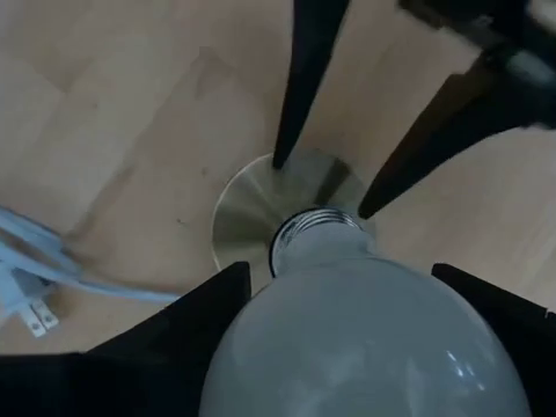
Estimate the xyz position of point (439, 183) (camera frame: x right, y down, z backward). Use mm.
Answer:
(103, -16, -234)

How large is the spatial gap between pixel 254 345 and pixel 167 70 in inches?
7.50

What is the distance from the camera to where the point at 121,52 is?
0.213 metres

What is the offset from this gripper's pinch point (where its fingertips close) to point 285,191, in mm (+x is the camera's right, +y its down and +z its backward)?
(-13, -29, -112)

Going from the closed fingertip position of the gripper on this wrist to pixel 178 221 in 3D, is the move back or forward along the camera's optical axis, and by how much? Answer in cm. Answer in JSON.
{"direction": "forward", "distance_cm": 11.2}

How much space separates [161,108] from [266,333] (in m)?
0.181

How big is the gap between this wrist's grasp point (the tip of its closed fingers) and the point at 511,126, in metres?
0.082

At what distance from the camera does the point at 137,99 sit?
0.705 feet

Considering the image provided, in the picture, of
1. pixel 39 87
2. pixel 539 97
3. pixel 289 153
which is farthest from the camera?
pixel 39 87

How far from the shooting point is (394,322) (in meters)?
0.061

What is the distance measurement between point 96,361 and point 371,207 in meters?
0.132

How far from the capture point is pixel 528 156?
238 millimetres

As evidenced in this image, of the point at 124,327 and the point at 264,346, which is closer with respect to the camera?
the point at 264,346

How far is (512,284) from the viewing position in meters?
0.242

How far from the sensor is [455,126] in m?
0.134

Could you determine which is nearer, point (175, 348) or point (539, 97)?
point (175, 348)

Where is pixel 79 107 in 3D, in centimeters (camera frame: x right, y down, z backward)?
(-10.8, -5.5, -21.2)

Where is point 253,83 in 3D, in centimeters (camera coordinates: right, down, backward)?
(-1.4, -7.2, -22.0)

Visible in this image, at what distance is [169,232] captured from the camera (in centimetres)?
22.0

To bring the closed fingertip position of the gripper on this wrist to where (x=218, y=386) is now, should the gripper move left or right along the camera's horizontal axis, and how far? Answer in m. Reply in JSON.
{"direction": "left", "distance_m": 0.028}

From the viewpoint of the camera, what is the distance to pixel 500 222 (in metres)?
0.239

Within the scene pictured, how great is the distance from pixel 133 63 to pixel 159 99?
23mm

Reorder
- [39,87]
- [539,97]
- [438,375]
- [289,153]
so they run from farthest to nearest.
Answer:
[39,87] → [289,153] → [539,97] → [438,375]

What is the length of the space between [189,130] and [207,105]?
0.057 ft

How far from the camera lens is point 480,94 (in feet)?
0.403

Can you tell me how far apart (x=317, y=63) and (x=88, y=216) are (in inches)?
6.06

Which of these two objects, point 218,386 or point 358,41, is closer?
point 218,386
